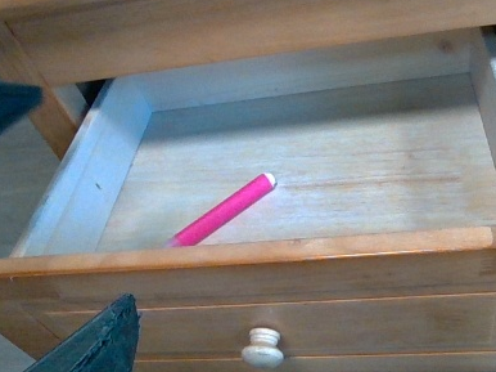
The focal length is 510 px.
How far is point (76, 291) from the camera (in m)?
0.292
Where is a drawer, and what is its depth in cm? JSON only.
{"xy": [411, 245], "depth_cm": 24.4}
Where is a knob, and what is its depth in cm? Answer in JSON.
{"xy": [262, 354], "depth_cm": 29.4}
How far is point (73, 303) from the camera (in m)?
0.303
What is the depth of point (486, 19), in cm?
34.6
